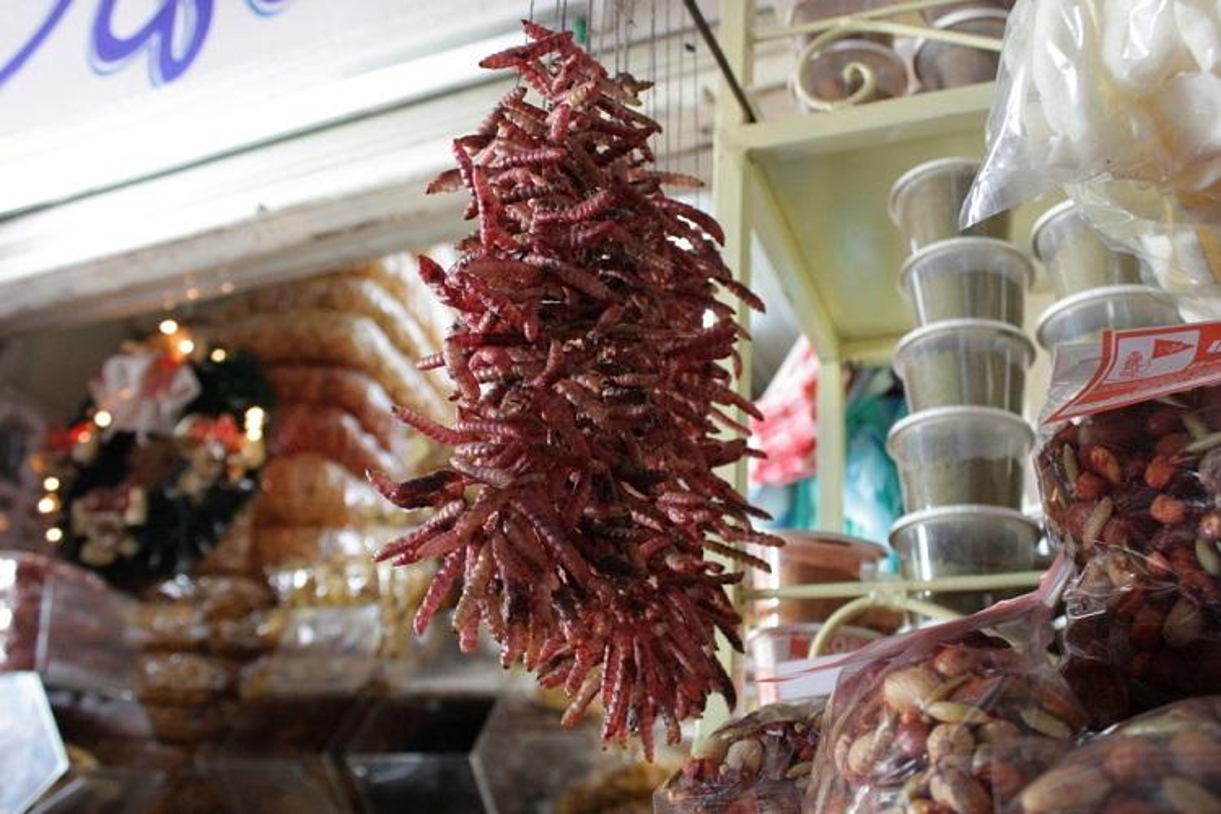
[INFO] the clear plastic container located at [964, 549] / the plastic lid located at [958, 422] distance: 83 mm
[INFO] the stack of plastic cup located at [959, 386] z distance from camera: 1263 mm
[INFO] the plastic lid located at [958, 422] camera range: 1248 mm
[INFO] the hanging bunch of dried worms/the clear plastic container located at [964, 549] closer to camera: the hanging bunch of dried worms
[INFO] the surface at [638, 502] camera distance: 1032 mm
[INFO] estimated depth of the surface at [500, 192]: 1081 mm
